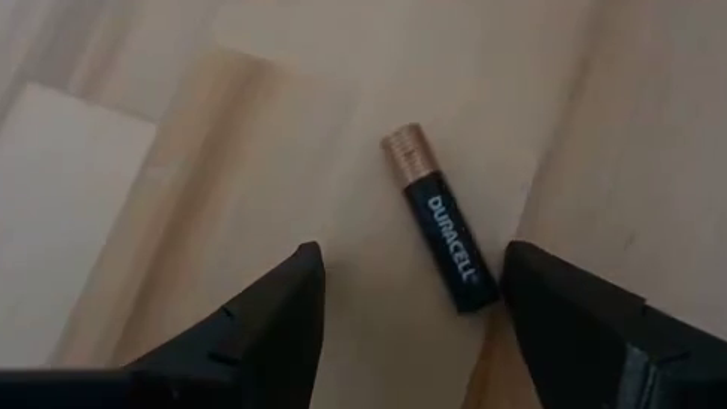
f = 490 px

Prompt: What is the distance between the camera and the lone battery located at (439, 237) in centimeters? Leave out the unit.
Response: 10.7

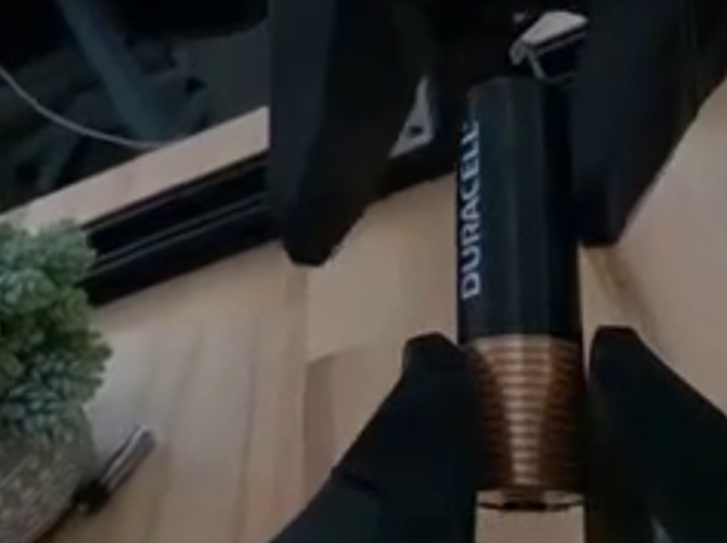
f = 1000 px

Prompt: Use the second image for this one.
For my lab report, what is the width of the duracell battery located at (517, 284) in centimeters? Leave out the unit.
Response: 1.3

